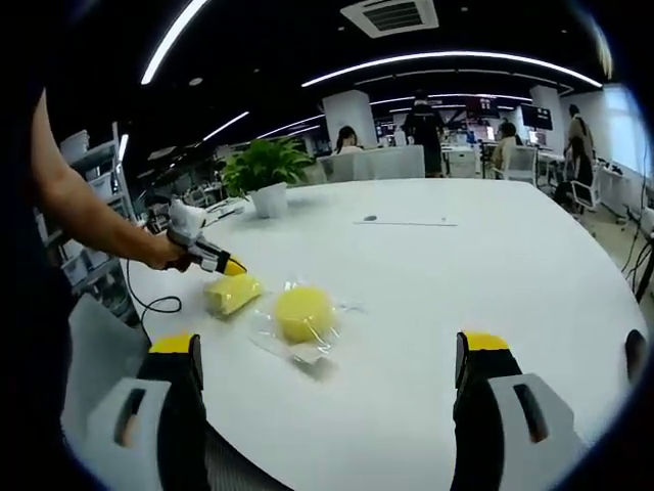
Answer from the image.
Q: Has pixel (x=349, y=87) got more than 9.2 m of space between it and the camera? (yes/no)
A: No
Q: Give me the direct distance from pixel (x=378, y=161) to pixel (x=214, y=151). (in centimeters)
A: 551.6 cm
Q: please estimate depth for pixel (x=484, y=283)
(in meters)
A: 0.273 m
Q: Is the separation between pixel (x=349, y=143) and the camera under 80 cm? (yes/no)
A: No
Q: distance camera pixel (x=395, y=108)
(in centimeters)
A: 455.5 cm
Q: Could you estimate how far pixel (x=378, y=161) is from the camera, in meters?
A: 1.212 m
